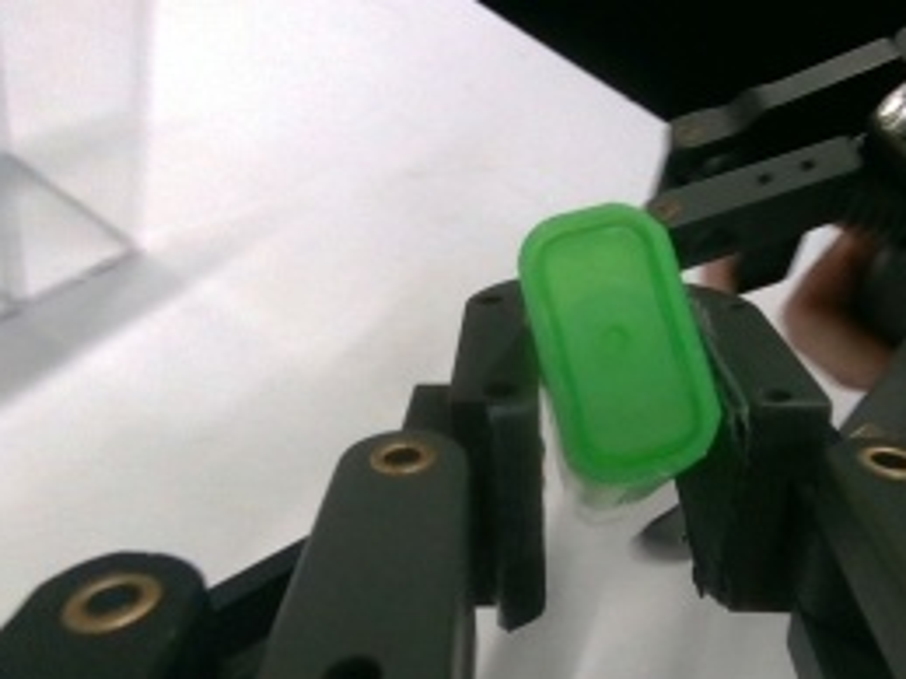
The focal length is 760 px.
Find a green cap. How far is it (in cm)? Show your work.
Position in the image: (617, 344)
Endpoints: (540, 372), (699, 329)
Apparent span = sqrt((699 - 540)^2 + (372 - 329)^2) = 165 px
Real span: about 1.9 cm
Depth = focal length * real span / apparent span = 760 * 1.9 / 165 = 8.8 cm
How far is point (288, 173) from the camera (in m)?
0.286
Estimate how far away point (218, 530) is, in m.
0.185
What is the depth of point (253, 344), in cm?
22.6
